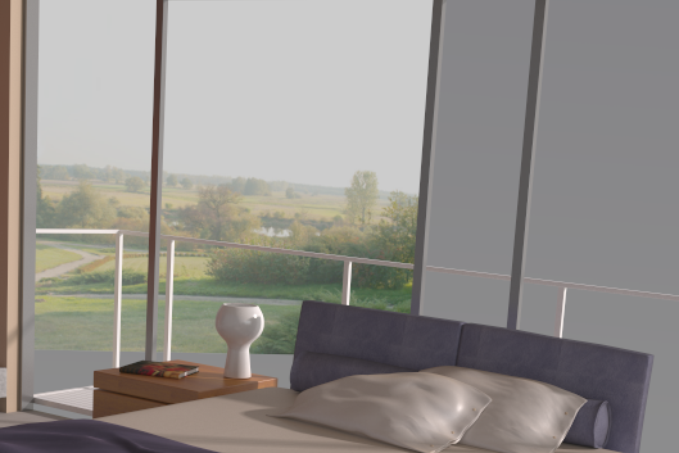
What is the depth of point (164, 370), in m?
5.301
